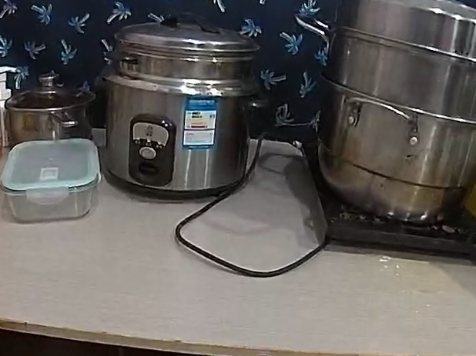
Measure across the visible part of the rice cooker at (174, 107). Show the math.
Actual size ≈ 23.1 cm
Edges: (107, 107), (255, 107)
Size in the image = 255 − 107 = 148 px
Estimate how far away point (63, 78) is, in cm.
96.4
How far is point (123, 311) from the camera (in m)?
0.509
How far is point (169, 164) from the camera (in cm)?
69.7
